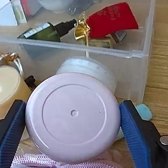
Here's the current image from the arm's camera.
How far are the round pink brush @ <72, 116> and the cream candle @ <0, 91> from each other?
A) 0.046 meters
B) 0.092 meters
B
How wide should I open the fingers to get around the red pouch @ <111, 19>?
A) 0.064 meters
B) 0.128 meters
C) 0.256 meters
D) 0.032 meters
A
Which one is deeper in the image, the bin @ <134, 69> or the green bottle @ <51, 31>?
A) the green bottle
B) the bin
A
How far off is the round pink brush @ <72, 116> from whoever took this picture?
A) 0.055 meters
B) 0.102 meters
B
